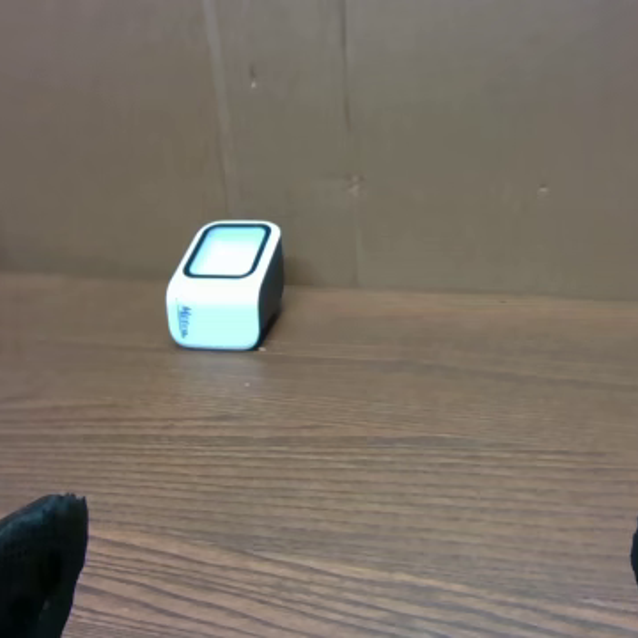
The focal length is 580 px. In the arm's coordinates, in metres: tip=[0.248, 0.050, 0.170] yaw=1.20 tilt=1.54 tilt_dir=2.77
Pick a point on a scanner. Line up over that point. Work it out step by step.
Scanner: pixel (227, 287)
Spot straight below the gripper: below the picture
Offset right in the picture ≈ -0.126 m
Offset up in the picture ≈ 0.399 m
Picture right, in the arm's axes = (cos(yaw), sin(yaw)) = (cos(1.20), sin(1.20)) = (0.362, 0.932)
Picture up, in the arm's axes = (-sin(yaw), cos(yaw)) = (-0.932, 0.362)
Move = offset right * picture right + offset up * picture up = -0.126 * (0.362, 0.932) + 0.399 * (-0.932, 0.362) = (-0.417, 0.027) m
Target = tip + move = (0.248, 0.050) + (-0.417, 0.027) = (-0.169, 0.077) m
Distance to move = sqrt((-0.417)^2 + 0.027^2) = 0.418 m
Lined up before the move (within 0.02 m)? 0.418 >= 0.02, so no
